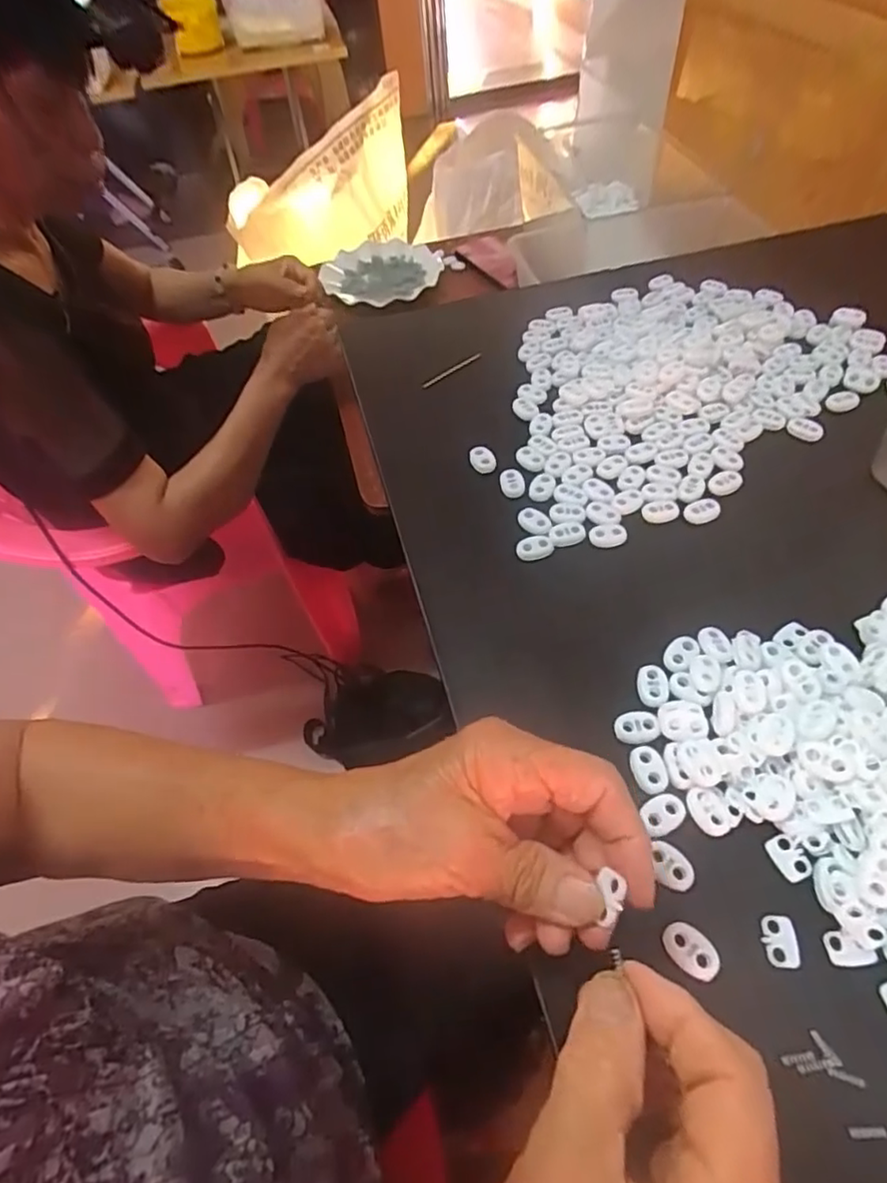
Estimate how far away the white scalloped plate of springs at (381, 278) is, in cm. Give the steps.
Edge pixels: (318, 280), (444, 265)
True span ≈ 20.4 cm
Apparent span = sqrt((444 - 318)^2 + (280 - 265)^2) = 127 px
Focal length ≈ 620 px
Depth = focal length * true span / apparent span = 620 * 20.4 / 127 = 99.6 cm
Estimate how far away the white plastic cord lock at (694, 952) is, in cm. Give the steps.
Edge pixels: (666, 928), (717, 975)
True span ≈ 2.8 cm
Apparent span = sqrt((717 - 666)^2 + (975 - 928)^2) = 69 px
Depth = focal length * true span / apparent span = 620 * 2.8 / 69 = 25.2 cm
